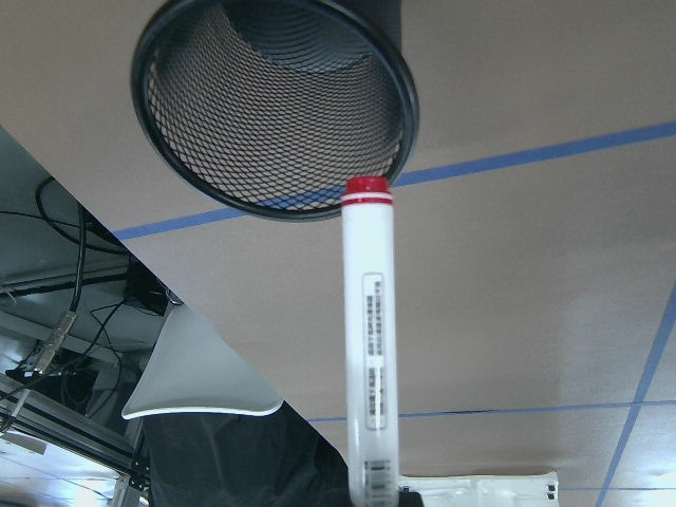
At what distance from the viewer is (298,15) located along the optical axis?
0.216 m

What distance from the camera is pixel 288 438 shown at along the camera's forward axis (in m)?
0.966

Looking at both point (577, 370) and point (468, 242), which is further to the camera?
point (577, 370)

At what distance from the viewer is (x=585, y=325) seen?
17.10 inches

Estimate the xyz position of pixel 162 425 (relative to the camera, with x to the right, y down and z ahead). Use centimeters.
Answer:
(-35.6, 34.3, 99.1)

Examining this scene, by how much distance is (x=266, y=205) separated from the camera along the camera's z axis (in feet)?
0.639

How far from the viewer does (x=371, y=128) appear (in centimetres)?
19.7

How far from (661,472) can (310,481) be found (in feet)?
2.003

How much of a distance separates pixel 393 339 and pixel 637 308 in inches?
14.38

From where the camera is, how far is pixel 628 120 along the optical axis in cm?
26.7

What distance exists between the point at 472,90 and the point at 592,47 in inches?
2.29

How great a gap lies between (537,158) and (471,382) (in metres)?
0.323

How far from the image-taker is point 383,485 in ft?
0.411

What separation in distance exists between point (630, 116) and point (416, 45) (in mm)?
124

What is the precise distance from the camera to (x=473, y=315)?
0.435 metres

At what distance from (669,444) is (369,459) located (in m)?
0.713

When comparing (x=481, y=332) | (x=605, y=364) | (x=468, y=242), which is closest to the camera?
(x=468, y=242)

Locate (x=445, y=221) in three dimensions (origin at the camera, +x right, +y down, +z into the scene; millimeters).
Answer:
(75, -24, 342)

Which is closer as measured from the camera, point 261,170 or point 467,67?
point 261,170

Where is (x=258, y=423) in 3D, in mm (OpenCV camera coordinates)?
(-154, 324, 947)

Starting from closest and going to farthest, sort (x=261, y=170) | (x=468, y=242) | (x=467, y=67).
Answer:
(x=261, y=170)
(x=467, y=67)
(x=468, y=242)

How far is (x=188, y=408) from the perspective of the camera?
0.910 meters

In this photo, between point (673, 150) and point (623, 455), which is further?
point (623, 455)
